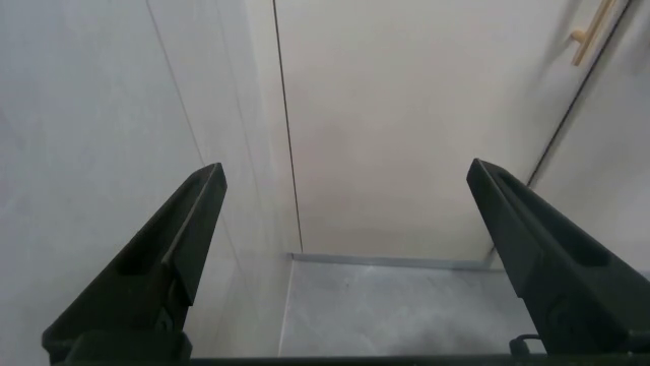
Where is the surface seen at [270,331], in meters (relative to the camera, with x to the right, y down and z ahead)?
(-0.098, 0.267, 0.609)

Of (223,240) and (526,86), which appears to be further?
(526,86)

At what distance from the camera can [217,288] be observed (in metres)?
0.34

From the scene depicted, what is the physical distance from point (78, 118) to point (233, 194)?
8.39 inches

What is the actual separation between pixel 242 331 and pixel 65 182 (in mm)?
340

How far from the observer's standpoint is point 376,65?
416mm

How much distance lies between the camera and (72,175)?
0.477 feet

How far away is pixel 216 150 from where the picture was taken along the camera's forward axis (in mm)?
295

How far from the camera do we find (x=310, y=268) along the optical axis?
2.750 feet

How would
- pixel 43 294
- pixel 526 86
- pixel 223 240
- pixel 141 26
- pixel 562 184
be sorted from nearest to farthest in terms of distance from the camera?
pixel 43 294 → pixel 141 26 → pixel 223 240 → pixel 526 86 → pixel 562 184

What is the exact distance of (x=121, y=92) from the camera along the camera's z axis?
17.0 cm

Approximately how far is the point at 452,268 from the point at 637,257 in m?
0.38

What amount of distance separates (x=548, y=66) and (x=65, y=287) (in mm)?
511

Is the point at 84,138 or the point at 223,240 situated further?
the point at 223,240

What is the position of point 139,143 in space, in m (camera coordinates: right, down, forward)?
(-0.105, -0.024, 0.188)

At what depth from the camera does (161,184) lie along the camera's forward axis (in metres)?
0.21

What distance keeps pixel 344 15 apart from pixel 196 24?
0.627ft

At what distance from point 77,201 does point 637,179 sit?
75.1cm

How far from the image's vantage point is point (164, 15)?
0.20 m

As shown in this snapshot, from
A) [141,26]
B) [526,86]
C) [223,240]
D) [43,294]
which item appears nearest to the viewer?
[43,294]

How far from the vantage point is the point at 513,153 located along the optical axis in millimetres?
511

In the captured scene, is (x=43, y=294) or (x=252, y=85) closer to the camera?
(x=43, y=294)

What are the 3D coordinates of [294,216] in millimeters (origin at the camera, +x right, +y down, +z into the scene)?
(-59, 57, 648)
